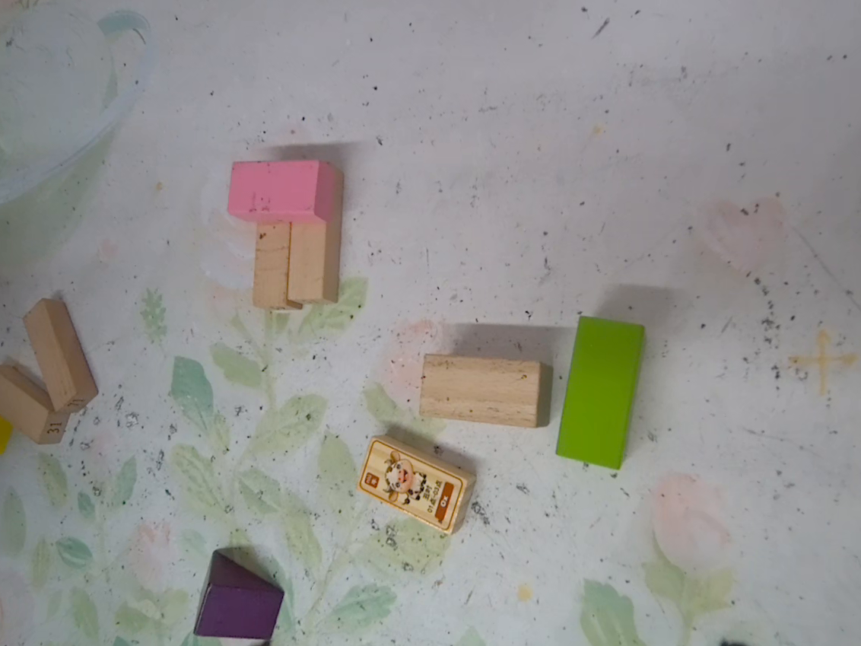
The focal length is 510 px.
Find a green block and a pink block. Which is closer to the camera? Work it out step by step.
Green block: at (608, 341), depth ≈ 22.6 cm
Pink block: at (277, 192), depth ≈ 28.5 cm
Depths: 22.6 < 28.5
Answer: green block
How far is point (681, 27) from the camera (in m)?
0.252
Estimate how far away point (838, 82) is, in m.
0.230
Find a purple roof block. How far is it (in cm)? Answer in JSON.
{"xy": [243, 600], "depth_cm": 29.4}
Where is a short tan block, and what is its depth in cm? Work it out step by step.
Pixel: (496, 391)
Edges: (421, 386), (549, 395)
Span in the image = √((549 − 421)² + (395 − 386)²) = 128 px
Physical span ≈ 6.3 cm
Distance from the camera = focal length × physical span / span in the image = 510 × 6.3 / 128 = 25.1 cm
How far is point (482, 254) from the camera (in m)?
0.278
